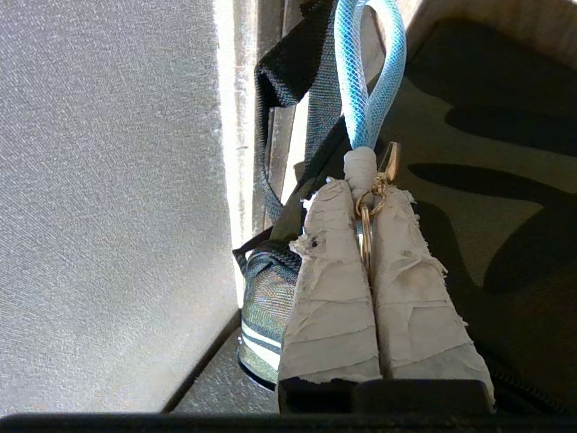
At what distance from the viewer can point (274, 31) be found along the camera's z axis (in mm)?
225

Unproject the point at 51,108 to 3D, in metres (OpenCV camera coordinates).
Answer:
(-0.087, -0.040, 0.153)

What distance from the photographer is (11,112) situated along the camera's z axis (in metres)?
0.141

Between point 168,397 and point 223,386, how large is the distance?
0.295ft

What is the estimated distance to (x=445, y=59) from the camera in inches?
7.92

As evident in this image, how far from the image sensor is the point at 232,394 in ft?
2.187

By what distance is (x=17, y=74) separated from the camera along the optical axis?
5.30 inches

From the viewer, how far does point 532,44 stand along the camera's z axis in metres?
0.192

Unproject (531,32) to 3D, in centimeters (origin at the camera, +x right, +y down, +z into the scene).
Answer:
(12.6, -9.6, 18.8)

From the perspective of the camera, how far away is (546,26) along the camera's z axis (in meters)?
0.182

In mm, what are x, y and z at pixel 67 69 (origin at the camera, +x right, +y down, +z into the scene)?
(-79, -53, 148)

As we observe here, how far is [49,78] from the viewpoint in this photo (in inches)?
5.70

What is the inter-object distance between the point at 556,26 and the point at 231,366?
659mm

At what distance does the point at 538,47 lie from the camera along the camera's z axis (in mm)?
191
